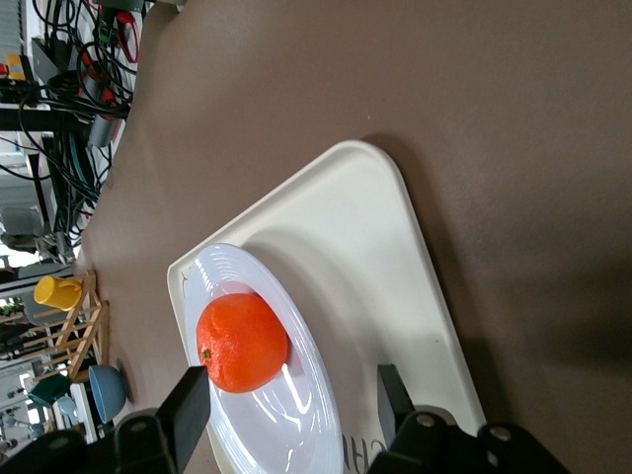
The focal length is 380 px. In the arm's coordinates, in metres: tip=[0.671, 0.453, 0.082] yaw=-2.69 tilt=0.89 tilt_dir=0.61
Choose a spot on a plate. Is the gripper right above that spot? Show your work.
Plate: pixel (295, 424)
Going straight down, the gripper lands at: (406, 323)
Offset right in the image ≈ -0.093 m
Offset up in the image ≈ -0.117 m
Image right, in the arm's axes = (cos(yaw), sin(yaw)) = (cos(-2.69), sin(-2.69)) = (-0.900, -0.436)
Image up, in the arm's axes = (-sin(yaw), cos(yaw)) = (0.436, -0.900)
Move = offset right × image right + offset up × image up = -0.093 × (-0.900, -0.436) + (-0.117) × (0.436, -0.900) = (0.033, 0.146) m
Goal = tip + move = (0.671, 0.453) + (0.033, 0.146) = (0.704, 0.599) m
Length of the move = √(0.033² + 0.146²) = 0.150 m
Lined up (within 0.02 m)? 0.150 ≥ 0.02, so no
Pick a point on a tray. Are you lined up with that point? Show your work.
Tray: pixel (376, 247)
Going straight down, the gripper lands at: (406, 323)
Offset right in the image ≈ -0.023 m
Offset up in the image ≈ 0.040 m
Image right, in the arm's axes = (cos(yaw), sin(yaw)) = (cos(-2.69), sin(-2.69)) = (-0.900, -0.436)
Image up, in the arm's axes = (-sin(yaw), cos(yaw)) = (0.436, -0.900)
Move = offset right × image right + offset up × image up = -0.023 × (-0.900, -0.436) + 0.040 × (0.436, -0.900) = (0.038, -0.026) m
Goal = tip + move = (0.671, 0.453) + (0.038, -0.026) = (0.709, 0.427) m
Length of the move = √(0.038² + (-0.026)²) = 0.046 m
Lined up (within 0.02 m)? 0.046 ≥ 0.02, so no
